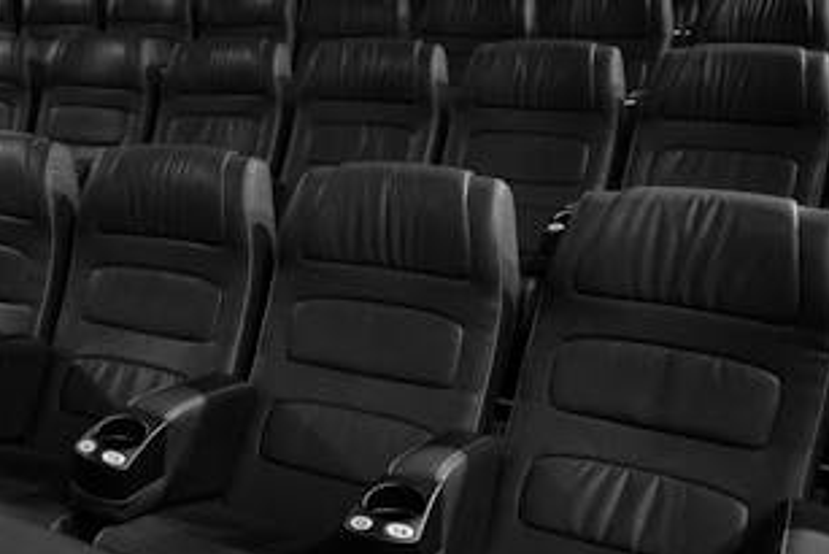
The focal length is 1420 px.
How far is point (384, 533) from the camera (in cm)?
214.5
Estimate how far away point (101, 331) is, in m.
3.054
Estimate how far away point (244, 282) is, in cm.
285.5
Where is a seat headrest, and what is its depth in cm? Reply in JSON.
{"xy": [703, 252], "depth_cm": 237.3}
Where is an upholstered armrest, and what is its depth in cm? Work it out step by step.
Location: (163, 449)
Edges: (74, 498), (255, 398)
Apparent size = sqrt((255 - 74)^2 + (498 - 398)^2) = 207 px
Actual size: about 37.0 cm
Distance from the camera = focal length * actual size / apparent size = 1420 * 37.0 / 207 = 253.8 cm
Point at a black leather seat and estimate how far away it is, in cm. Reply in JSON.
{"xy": [649, 455], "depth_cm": 237.8}
